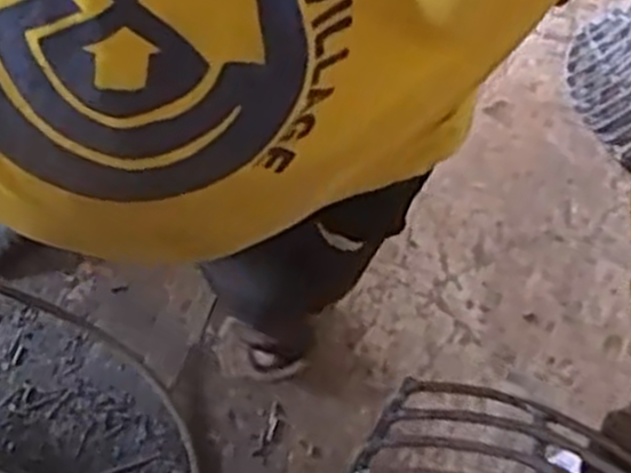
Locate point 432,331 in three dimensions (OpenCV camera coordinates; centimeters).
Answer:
(14.4, 12.7, 136.5)

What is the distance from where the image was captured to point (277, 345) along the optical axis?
50.36 inches

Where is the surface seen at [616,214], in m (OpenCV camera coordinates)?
(0.399, -0.040, 1.452)

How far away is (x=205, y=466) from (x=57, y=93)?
1042 mm

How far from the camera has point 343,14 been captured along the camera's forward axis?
0.907ft

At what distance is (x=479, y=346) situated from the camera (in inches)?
54.92

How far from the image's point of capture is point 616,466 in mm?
471

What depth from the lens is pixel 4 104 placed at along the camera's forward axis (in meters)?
0.300

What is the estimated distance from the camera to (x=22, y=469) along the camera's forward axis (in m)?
1.177

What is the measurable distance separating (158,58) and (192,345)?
102.7cm

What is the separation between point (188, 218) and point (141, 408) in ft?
3.131

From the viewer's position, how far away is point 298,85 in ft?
0.959

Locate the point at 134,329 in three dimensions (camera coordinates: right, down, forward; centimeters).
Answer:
(-25.4, 13.1, 126.0)

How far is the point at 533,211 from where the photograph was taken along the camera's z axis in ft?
4.681

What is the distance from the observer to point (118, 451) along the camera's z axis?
1229 mm
